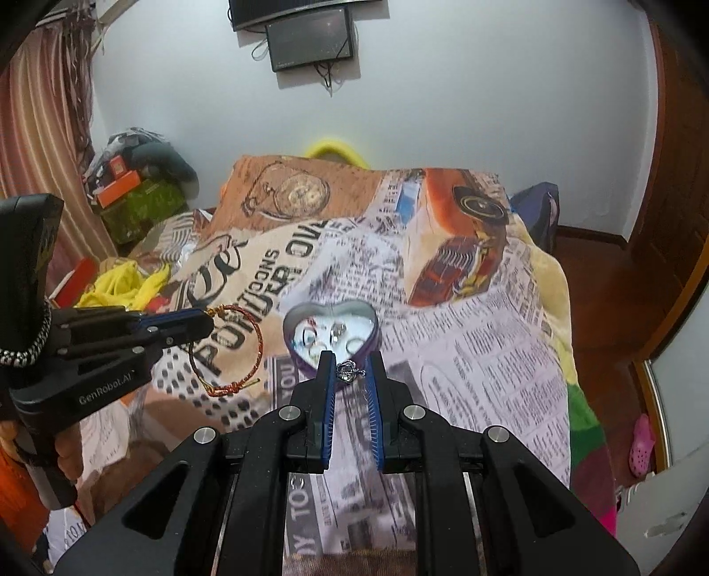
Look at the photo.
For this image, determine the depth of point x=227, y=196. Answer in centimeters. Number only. 64.8
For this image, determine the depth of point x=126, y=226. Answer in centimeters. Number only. 122.7
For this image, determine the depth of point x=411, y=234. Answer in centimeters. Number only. 50.6
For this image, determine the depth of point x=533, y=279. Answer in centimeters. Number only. 36.4
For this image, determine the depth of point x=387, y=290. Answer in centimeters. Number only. 33.9
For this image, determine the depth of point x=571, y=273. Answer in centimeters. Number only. 111.8
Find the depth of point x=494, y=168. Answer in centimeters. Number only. 119.1
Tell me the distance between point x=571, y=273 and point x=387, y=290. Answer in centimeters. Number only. 142.2
